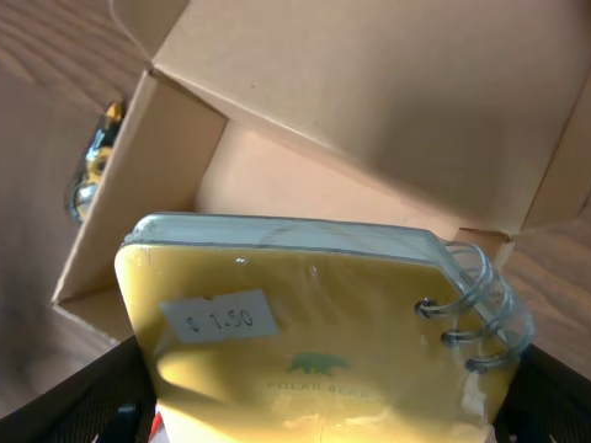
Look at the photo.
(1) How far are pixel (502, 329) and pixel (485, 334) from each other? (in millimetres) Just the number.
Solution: 3
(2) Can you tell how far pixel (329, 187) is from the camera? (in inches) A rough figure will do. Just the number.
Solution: 11
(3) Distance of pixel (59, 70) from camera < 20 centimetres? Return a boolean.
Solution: false
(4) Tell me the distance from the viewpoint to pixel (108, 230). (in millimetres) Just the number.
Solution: 229
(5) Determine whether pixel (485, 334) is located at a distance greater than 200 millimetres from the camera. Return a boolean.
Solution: false
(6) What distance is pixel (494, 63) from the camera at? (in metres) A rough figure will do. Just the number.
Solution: 0.17
